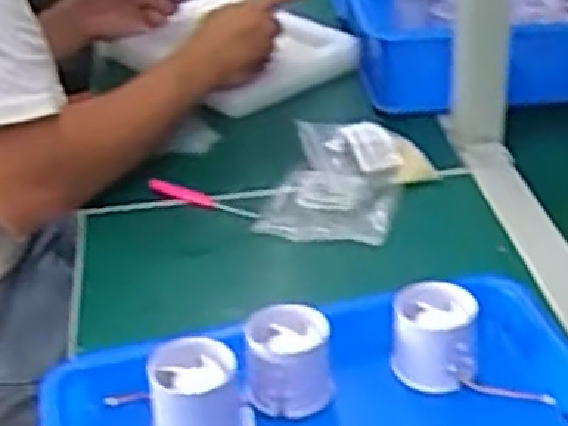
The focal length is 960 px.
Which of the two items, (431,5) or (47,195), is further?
(431,5)

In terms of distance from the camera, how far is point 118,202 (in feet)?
2.81

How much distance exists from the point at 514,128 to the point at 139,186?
0.37 meters

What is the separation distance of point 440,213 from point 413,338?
9.00 inches

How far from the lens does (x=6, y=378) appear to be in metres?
0.93

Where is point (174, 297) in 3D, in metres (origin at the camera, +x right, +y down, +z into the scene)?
(-0.088, 0.069, 0.788)

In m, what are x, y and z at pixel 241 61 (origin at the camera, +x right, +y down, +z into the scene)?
(-0.043, -0.153, 0.976)

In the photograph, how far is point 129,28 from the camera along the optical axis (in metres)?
1.13

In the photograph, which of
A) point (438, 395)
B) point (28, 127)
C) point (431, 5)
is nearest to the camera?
point (438, 395)

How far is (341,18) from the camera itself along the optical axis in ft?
3.96

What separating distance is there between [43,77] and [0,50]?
56 mm

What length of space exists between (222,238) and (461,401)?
271mm

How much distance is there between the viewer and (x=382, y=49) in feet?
3.18

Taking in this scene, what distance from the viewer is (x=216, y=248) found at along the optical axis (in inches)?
31.57

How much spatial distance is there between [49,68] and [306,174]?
237mm

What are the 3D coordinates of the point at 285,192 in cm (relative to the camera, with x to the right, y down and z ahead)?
(0.2, -1.8, 84.7)

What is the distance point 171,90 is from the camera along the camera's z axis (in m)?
0.95

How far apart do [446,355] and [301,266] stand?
19.8 centimetres

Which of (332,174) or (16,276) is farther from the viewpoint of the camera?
(16,276)

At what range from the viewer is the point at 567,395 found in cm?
60.6

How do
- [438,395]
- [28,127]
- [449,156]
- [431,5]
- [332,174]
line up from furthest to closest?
[431,5] > [449,156] > [332,174] > [28,127] > [438,395]

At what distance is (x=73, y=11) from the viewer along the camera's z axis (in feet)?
3.61

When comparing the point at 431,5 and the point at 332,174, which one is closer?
the point at 332,174
